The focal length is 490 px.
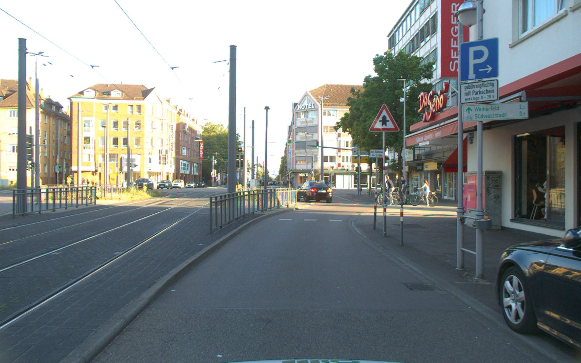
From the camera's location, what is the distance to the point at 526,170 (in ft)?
56.2

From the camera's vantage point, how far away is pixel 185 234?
13.0m

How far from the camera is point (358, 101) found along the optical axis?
47114 mm

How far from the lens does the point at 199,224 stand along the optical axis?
15.7 metres

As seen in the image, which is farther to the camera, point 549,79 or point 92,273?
point 549,79

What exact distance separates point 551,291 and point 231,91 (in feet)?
53.6

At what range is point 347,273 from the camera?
8.30 metres

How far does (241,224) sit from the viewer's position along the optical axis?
15759 millimetres

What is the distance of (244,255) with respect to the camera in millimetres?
10160

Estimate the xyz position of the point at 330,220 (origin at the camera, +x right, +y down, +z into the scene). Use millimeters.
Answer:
(1406, 1586, 19223)

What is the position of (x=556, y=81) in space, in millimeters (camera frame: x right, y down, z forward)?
(5188, -1832, 9687)

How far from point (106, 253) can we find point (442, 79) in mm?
12330

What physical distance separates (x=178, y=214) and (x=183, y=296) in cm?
1406

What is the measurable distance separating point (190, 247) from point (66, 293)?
13.3 ft

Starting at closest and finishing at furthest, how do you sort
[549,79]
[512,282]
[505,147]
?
[512,282] → [549,79] → [505,147]

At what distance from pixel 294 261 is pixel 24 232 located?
842 centimetres

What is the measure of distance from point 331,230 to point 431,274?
7629 millimetres

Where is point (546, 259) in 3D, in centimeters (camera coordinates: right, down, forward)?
(234, 72, 456)

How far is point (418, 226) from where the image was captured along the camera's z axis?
1608 centimetres

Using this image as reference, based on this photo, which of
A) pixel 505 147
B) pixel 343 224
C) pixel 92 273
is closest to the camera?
pixel 92 273

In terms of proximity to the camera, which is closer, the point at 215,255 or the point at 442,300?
the point at 442,300

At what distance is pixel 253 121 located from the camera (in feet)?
142

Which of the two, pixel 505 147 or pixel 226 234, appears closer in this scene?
pixel 226 234
